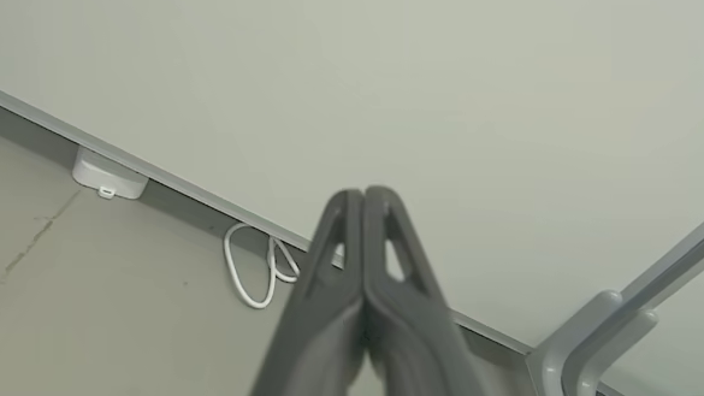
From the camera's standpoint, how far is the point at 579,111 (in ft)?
2.322

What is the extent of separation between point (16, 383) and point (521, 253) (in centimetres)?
62.9

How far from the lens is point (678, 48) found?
0.654 meters

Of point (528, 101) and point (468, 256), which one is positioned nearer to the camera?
point (528, 101)

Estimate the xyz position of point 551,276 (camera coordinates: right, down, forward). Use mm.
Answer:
(297, 116, 865)

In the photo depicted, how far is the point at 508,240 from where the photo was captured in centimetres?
82.7

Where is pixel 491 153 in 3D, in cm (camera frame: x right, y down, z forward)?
(18.0, -5.8, 74.6)

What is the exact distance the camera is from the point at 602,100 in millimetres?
697

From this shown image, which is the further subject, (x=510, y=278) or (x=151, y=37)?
(x=510, y=278)

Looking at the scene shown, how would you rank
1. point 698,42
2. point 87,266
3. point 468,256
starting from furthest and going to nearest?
1. point 468,256
2. point 87,266
3. point 698,42

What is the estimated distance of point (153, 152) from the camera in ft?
2.518

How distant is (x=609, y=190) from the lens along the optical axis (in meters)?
0.772

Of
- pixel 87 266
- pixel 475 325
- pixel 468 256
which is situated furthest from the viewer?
pixel 475 325

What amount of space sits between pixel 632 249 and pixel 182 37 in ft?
2.197

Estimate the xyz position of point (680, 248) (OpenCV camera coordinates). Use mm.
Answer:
(475, 73, 827)

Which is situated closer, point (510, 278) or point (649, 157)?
point (649, 157)

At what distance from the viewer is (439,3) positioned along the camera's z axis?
63.8 centimetres

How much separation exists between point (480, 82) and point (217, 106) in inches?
12.69

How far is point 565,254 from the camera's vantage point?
0.839m

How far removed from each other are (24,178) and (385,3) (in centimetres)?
50.2

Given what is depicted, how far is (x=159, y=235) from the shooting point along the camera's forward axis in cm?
81.1

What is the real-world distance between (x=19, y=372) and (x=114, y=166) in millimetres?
298

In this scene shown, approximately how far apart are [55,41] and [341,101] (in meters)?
0.339
